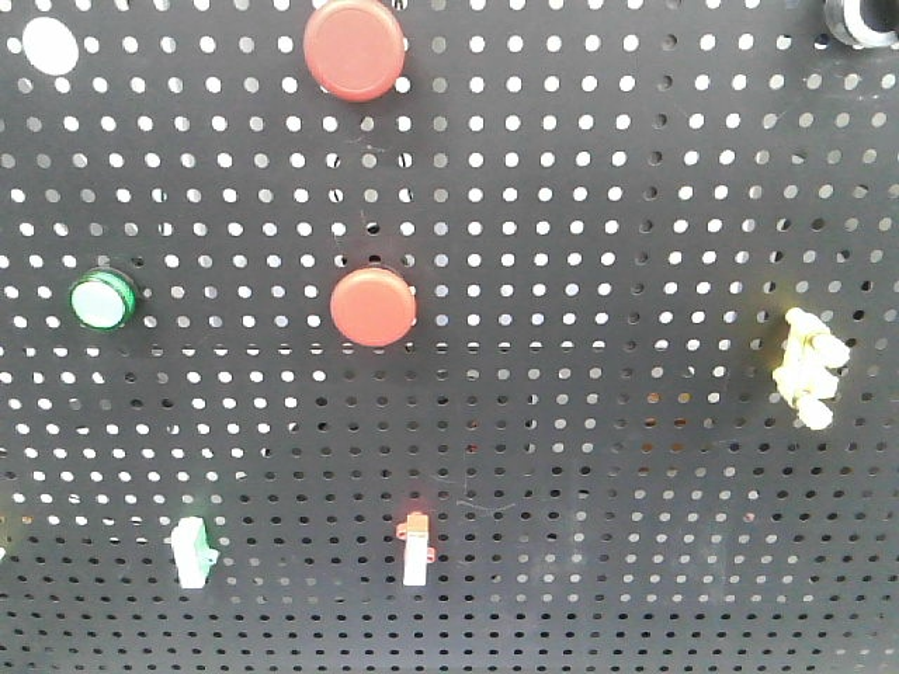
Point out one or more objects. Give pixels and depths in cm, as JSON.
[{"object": "green round push button", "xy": [103, 299], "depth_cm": 32.1}, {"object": "black perforated pegboard panel", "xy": [358, 336], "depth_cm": 31.9}]
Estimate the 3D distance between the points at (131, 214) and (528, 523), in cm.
26.6
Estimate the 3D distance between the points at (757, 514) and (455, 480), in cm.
17.5
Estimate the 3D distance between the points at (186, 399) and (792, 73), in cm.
32.4
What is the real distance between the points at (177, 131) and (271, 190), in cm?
4.7
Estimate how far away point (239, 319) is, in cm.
33.9
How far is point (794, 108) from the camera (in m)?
0.299
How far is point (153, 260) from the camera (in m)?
0.326
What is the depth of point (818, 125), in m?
0.302
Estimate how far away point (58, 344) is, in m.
0.345
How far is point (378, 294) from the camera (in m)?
0.309
